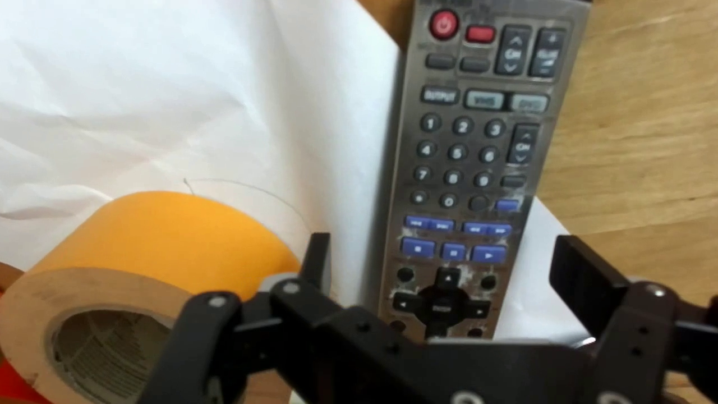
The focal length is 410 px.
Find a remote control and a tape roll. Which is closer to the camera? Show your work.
Remote control: at (492, 46), depth ~ 12.4 cm
Tape roll: at (165, 247), depth ~ 14.9 cm
Compare the depths: 12.4 < 14.9
Closer: remote control
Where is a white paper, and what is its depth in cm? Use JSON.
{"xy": [215, 99], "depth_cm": 15.0}
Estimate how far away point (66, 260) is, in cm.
14.1
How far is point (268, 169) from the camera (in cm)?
16.5
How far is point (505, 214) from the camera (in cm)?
14.8
